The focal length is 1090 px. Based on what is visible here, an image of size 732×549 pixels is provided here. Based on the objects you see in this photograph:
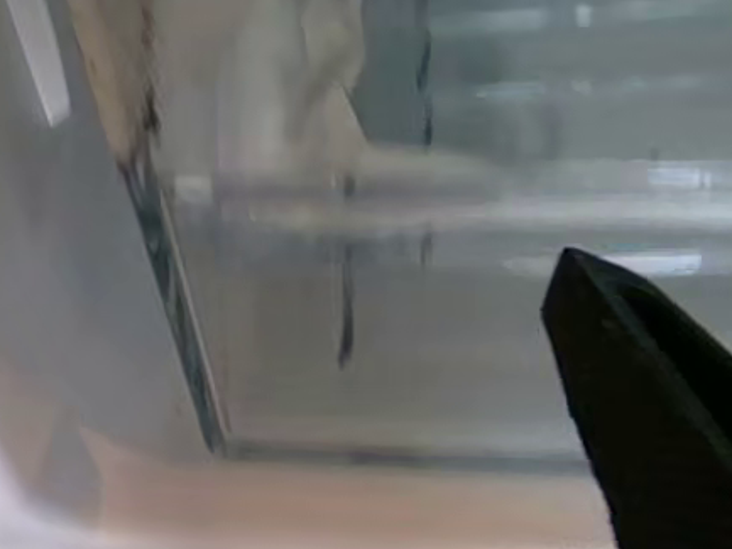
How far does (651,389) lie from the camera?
0.110m

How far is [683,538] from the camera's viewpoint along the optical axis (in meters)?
0.104

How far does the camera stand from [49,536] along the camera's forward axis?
0.632 ft

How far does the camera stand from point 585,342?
0.124m

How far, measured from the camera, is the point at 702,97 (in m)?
0.200

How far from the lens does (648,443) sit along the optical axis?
11.1 centimetres

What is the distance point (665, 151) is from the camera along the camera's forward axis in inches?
7.89

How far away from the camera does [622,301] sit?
12.1 centimetres
